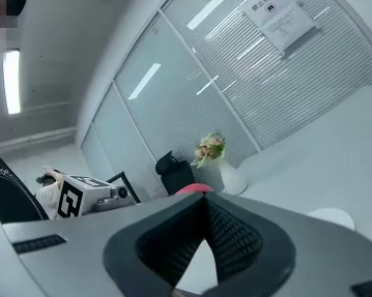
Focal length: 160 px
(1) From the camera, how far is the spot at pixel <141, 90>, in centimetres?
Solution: 170.4 centimetres
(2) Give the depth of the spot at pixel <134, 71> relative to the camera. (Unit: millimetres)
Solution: 1677 millimetres
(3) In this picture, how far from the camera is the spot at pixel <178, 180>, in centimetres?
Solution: 155.7 centimetres
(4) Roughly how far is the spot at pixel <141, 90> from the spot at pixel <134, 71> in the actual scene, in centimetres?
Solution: 24.6 centimetres
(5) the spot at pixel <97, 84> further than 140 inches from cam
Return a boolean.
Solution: false
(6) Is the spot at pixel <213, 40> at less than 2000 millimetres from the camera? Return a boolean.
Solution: true
